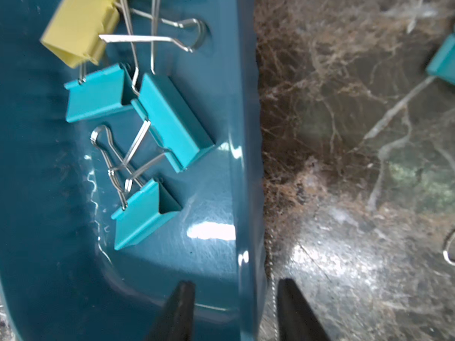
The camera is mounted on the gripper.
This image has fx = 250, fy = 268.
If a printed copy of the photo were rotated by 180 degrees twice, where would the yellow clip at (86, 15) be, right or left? left
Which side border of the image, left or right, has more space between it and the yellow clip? right
